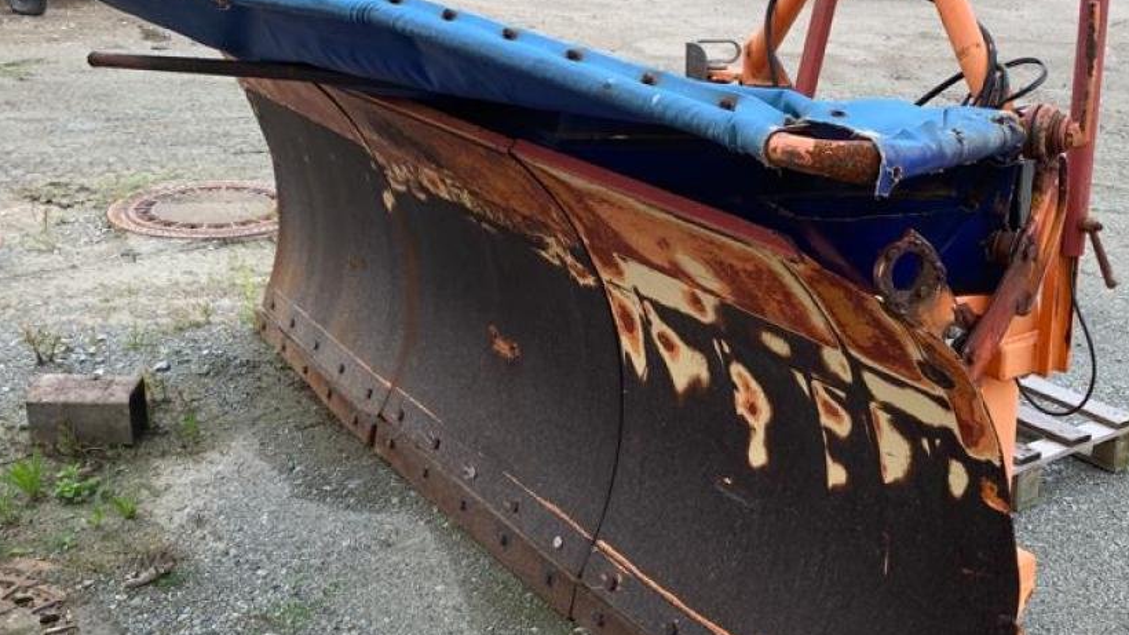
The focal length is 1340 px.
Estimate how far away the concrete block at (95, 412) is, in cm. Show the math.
Opposite edges: (25, 412), (149, 412)
Actual span ≈ 35.3 cm
Span in the image = 149 - 25 = 124 px
Depth = focal length × actual span / span in the image = 1340 × 35.3 / 124 = 381.5 cm
